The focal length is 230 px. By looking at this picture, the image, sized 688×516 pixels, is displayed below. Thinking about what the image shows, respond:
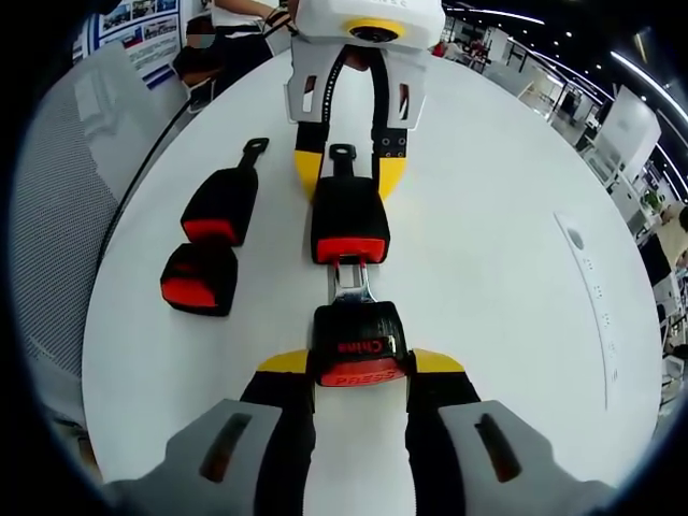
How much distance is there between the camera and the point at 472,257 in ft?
0.597

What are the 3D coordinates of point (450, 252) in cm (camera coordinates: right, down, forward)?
(8.2, -0.4, 18.2)

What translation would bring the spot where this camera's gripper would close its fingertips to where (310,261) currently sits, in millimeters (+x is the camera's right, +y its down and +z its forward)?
(-36, -58, 38)

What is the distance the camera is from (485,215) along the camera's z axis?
0.214 m

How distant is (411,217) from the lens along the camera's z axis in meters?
0.197

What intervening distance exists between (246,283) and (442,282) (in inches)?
5.72

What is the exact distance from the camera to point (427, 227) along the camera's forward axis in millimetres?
194

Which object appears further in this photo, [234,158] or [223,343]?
[234,158]

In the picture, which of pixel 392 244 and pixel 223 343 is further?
pixel 392 244

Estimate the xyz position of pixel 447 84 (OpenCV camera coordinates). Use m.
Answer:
(0.285, -0.523, 0.505)

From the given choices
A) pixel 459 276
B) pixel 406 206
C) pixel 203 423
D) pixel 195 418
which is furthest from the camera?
pixel 406 206

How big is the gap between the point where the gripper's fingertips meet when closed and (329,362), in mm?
26

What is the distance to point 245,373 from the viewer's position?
11.7cm

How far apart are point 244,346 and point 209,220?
0.090 m

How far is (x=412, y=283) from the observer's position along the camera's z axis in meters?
0.163

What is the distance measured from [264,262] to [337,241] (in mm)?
59

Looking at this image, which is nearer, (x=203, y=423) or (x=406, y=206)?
(x=203, y=423)

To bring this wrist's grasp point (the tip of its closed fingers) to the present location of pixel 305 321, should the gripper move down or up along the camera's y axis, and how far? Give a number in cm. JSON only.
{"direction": "up", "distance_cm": 2.0}

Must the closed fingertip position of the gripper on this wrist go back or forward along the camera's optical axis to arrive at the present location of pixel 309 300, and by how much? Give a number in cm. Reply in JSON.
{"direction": "forward", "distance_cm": 2.3}

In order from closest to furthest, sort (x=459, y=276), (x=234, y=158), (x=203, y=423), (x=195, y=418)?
(x=203, y=423), (x=195, y=418), (x=459, y=276), (x=234, y=158)

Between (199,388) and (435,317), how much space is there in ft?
0.561

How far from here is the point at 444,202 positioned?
21.4 centimetres

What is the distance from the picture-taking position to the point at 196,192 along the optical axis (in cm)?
15.1

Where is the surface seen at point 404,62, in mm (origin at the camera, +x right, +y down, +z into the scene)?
(36, -137, 115)

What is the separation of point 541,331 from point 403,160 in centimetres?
19.7

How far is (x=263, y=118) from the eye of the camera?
0.285 m
